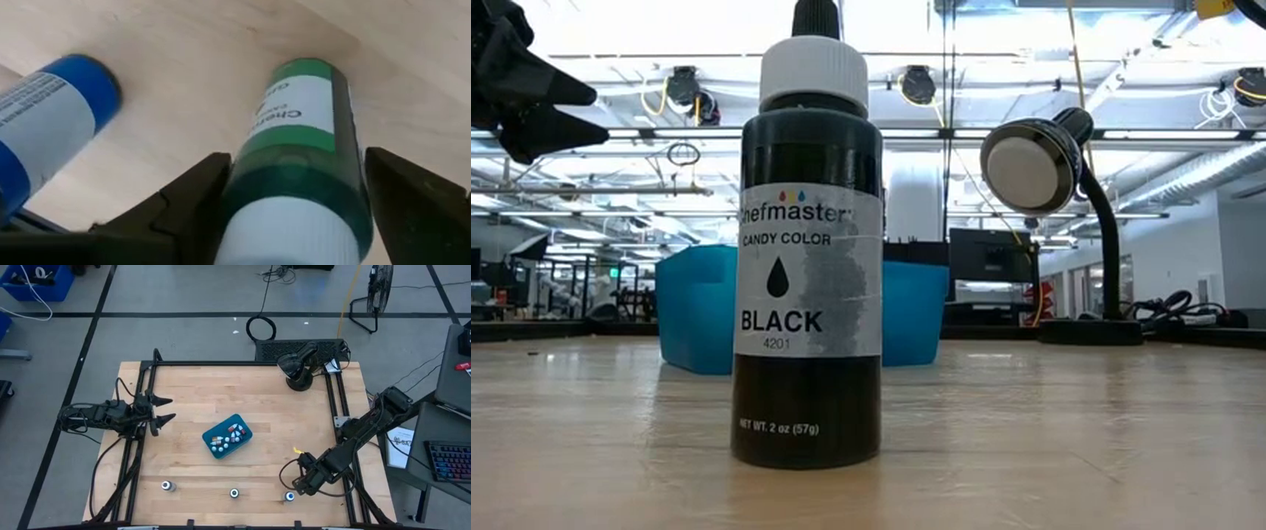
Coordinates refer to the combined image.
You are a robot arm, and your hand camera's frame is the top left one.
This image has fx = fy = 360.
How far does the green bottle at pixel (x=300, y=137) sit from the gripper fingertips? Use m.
0.025
